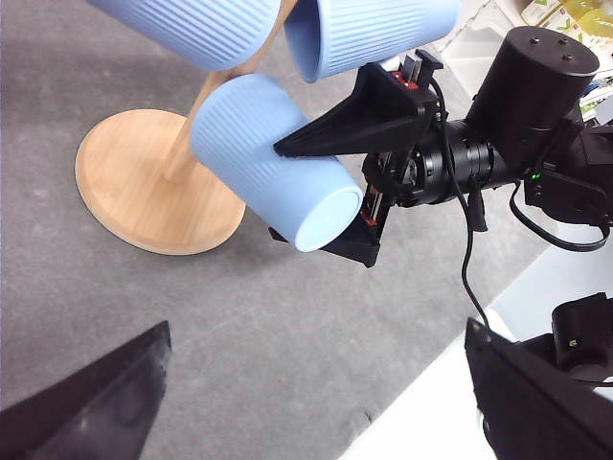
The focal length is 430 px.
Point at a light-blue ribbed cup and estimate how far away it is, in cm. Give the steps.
Location: (307, 198)
Endpoints: (211, 94), (345, 228)
Size in pixels = sqrt((345 - 211)^2 + (228 - 94)^2) = 190 px
Real size: about 11.8 cm
Distance from the camera = focal length * real size / size in pixels = 430 * 11.8 / 190 = 26.7 cm
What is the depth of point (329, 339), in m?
0.424
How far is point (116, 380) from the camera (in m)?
0.094
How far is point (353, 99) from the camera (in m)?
0.264
